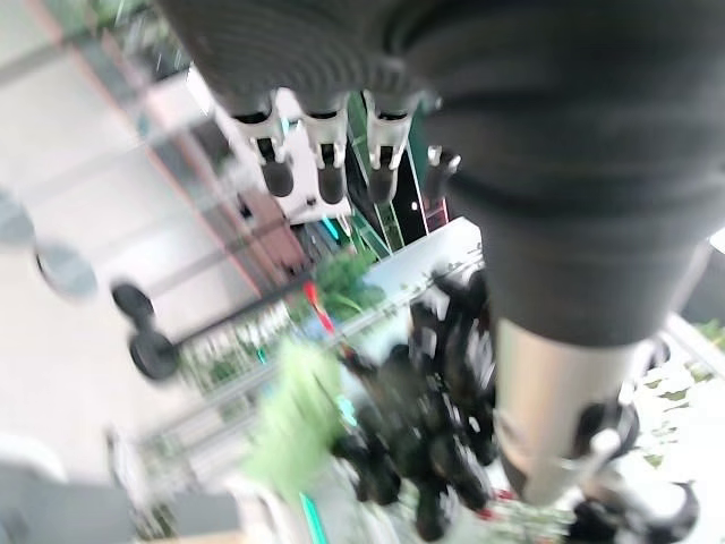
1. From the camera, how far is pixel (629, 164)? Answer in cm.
Approx. 6.2 cm.
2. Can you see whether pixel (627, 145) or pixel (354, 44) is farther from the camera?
Pixel (354, 44).
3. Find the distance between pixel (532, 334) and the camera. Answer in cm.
Approx. 9.8 cm.
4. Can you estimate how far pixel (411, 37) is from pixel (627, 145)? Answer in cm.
Approx. 4.6 cm.
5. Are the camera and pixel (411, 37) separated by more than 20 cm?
No.
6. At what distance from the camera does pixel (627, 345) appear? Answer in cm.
Approx. 9.0 cm.
